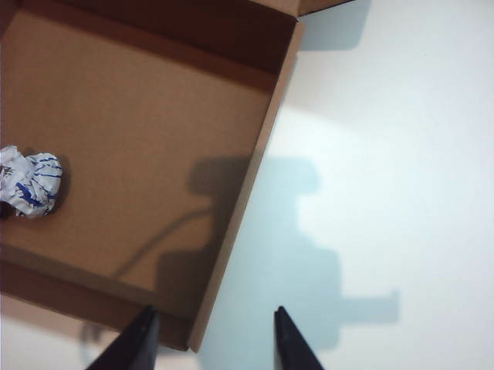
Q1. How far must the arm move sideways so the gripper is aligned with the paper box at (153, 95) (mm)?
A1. Estimate: 64 millimeters to the left.

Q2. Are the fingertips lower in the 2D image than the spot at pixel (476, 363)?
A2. No.

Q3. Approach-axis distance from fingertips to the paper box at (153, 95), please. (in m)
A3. About 0.180 meters, forward only.

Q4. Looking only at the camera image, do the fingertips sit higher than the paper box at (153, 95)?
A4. No.

